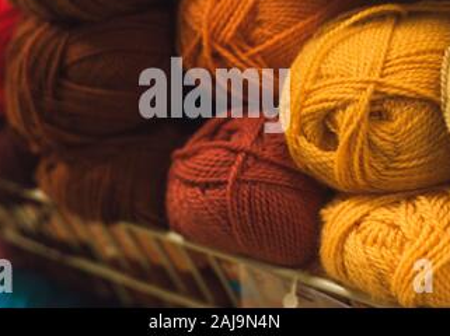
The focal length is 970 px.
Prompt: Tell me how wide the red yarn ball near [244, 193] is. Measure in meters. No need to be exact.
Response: 0.07 meters

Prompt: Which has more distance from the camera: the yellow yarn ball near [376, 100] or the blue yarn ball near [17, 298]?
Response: the blue yarn ball

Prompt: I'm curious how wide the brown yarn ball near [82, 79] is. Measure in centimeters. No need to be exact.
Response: 7 centimeters

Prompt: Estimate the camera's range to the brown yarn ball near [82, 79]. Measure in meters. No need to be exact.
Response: 0.47 meters

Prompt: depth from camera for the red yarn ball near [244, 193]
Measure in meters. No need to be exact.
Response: 0.42 meters

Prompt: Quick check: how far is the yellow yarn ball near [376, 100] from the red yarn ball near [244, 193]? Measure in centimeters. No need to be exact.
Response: 7 centimeters

